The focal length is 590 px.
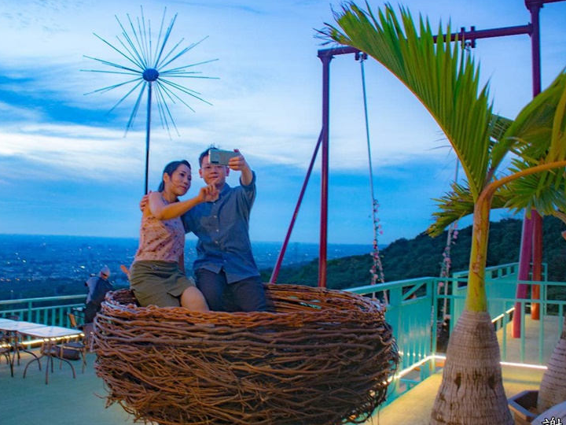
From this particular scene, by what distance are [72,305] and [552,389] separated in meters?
6.89

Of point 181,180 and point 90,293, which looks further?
point 90,293

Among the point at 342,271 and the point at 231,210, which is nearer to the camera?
the point at 231,210

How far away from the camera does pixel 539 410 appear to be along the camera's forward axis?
9.83ft

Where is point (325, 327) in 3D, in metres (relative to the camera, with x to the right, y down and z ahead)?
(0.08, 0.21, 1.11)

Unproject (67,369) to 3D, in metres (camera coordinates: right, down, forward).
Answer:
(-2.61, 1.90, 7.05)

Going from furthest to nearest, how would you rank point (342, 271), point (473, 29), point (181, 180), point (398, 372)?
1. point (342, 271)
2. point (473, 29)
3. point (398, 372)
4. point (181, 180)

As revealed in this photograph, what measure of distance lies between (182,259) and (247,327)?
63 cm

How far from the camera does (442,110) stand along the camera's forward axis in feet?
5.49

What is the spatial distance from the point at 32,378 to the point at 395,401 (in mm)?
4125

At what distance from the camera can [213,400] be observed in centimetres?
106

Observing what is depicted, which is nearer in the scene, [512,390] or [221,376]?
[221,376]

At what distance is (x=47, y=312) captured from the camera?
8.27 m

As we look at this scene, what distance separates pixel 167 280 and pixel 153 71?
109 cm

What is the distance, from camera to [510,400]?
10.0 feet

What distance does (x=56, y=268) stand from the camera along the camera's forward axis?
12.9 metres

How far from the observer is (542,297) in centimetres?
834

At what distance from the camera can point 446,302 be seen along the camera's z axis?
568 centimetres

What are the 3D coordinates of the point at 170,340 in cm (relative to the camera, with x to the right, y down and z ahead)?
(-20, 23, 106)

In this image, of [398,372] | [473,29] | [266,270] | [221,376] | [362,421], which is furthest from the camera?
[266,270]

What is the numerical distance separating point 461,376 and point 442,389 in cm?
8

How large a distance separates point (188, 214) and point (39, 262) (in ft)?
44.6

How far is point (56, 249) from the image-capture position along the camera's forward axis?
16123 mm
